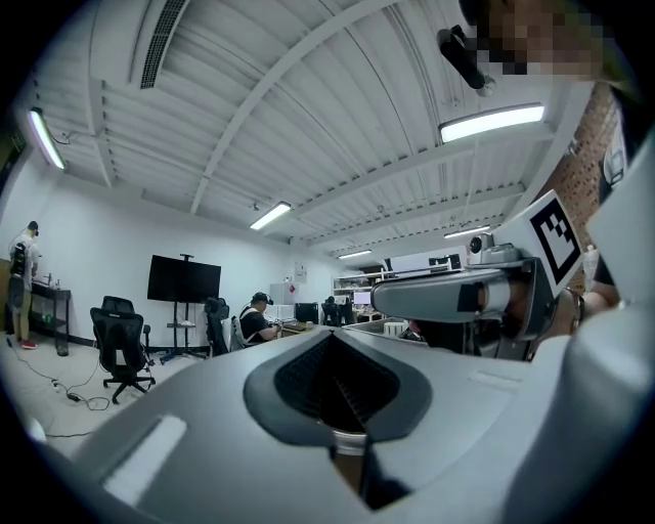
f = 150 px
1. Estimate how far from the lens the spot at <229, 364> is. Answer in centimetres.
5.7 centimetres
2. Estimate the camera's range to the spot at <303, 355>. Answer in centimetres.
7.5 centimetres
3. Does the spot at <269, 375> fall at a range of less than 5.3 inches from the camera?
Yes
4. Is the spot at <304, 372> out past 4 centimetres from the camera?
Yes
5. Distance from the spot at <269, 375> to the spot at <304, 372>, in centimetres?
2.7 centimetres
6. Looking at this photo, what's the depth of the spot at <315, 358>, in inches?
3.4 inches
